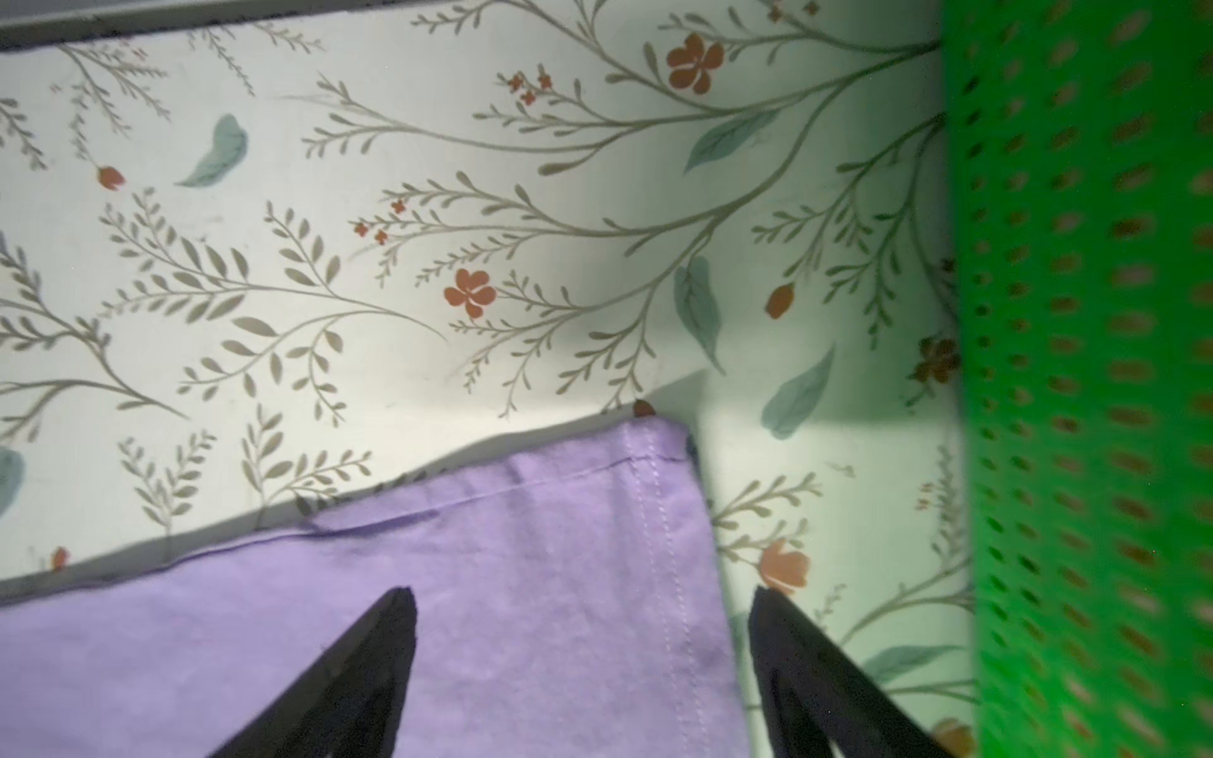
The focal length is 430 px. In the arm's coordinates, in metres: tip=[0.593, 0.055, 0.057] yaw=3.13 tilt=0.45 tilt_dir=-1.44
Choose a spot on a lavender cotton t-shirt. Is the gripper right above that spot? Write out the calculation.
Lavender cotton t-shirt: at (549, 551)
Where the gripper would land: (589, 534)
Error right in the image ≈ -0.013 m
Error up in the image ≈ -0.006 m
Image right, in the arm's axes = (cos(yaw), sin(yaw)) = (cos(3.13), sin(3.13)) = (-1.000, 0.012)
Image up, in the arm's axes = (-sin(yaw), cos(yaw)) = (-0.012, -1.000)
Move = error right × image right + error up × image up = -0.013 × (-1.000, 0.012) + (-0.006) × (-0.012, -1.000) = (0.013, 0.006) m
New position = tip + move = (0.593, 0.055) + (0.013, 0.006) = (0.606, 0.061) m
Distance to move = √(0.013² + 0.006²) = 0.014 m
Lined up (within 0.02 m)? 0.014 < 0.02, so yes
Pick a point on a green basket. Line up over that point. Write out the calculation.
Green basket: at (1080, 83)
Where the gripper would land: (589, 534)
Error right in the image ≈ 0.095 m
Error up in the image ≈ 0.101 m
Image right, in the arm's axes = (cos(yaw), sin(yaw)) = (cos(3.13), sin(3.13)) = (-1.000, 0.012)
Image up, in the arm's axes = (-sin(yaw), cos(yaw)) = (-0.012, -1.000)
Move = error right × image right + error up × image up = 0.095 × (-1.000, 0.012) + 0.101 × (-0.012, -1.000) = (-0.096, -0.100) m
New position = tip + move = (0.593, 0.055) + (-0.096, -0.100) = (0.497, -0.045) m
Distance to move = √((-0.096)² + (-0.100)²) = 0.139 m
Lined up before moving (within 0.02 m)? 0.139 ≥ 0.02, so no
